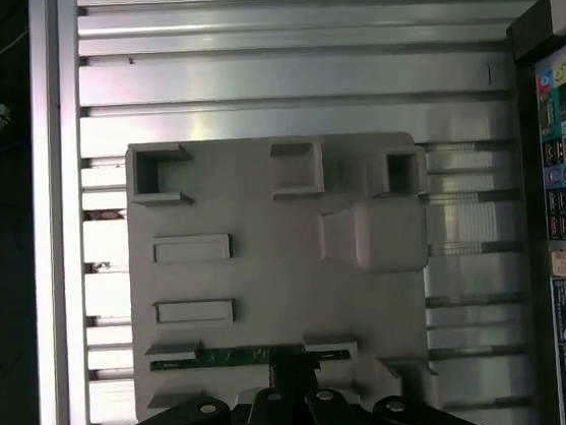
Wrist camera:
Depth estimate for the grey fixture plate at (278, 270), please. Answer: 0.297 metres
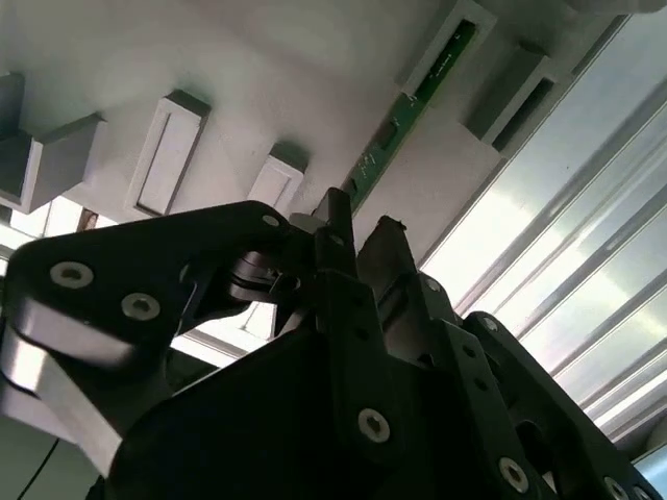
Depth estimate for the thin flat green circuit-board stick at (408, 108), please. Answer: 0.160 metres
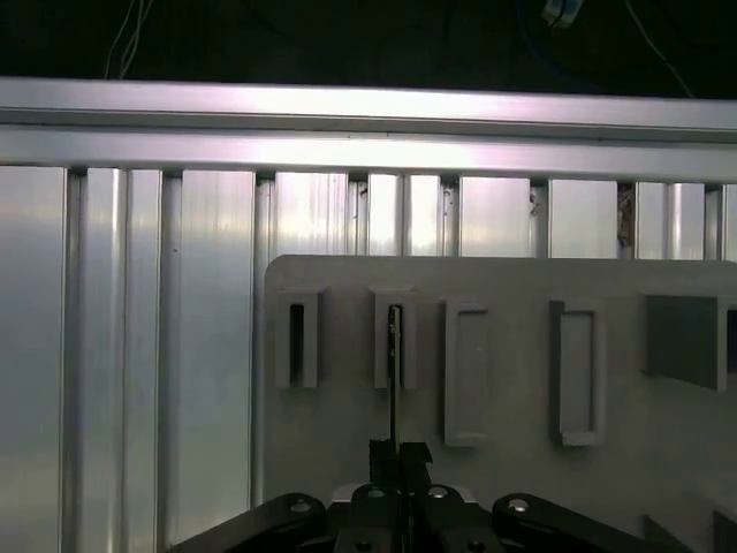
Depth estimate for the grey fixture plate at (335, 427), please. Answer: 0.189 metres
